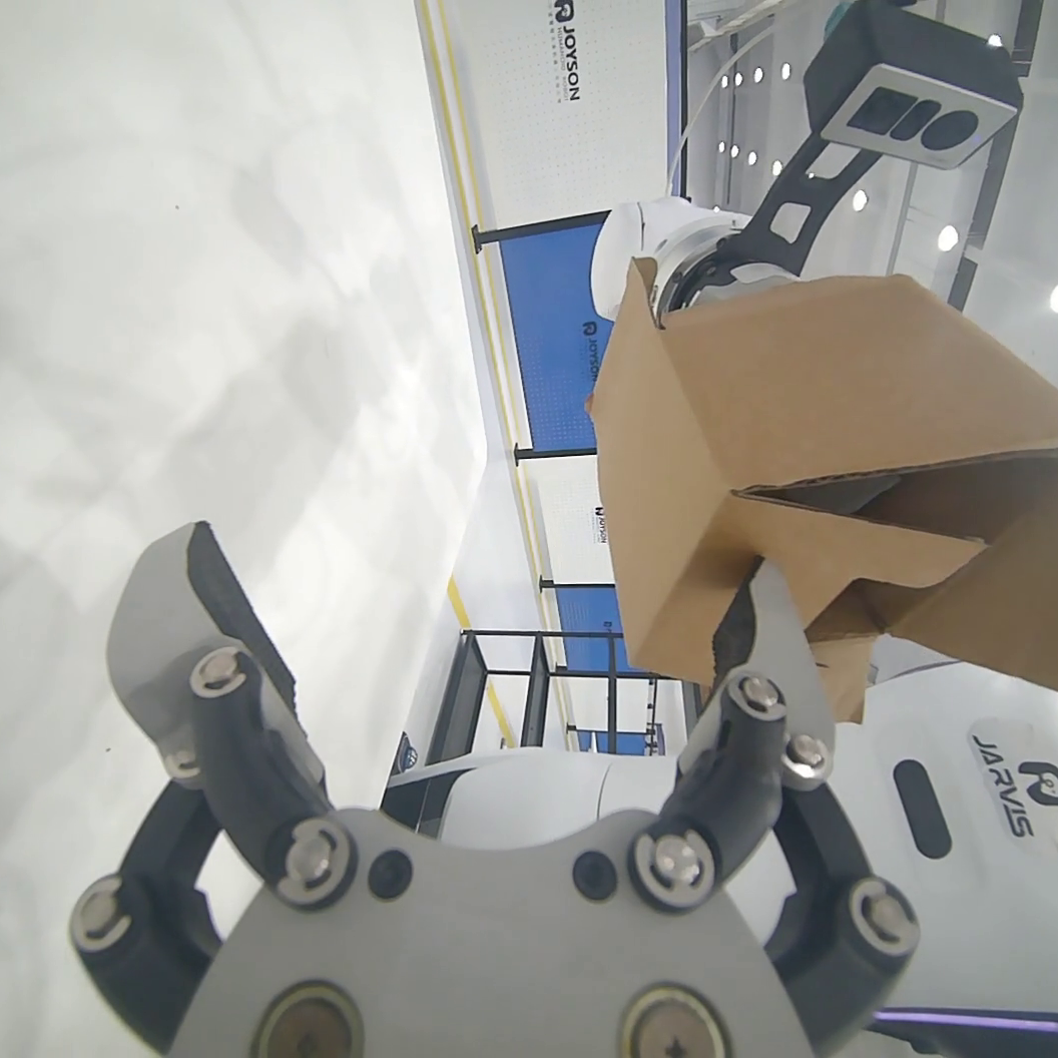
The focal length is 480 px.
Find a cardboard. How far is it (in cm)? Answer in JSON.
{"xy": [846, 431], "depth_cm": 10.6}
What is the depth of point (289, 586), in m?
0.267
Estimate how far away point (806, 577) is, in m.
0.120
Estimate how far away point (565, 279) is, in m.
2.798
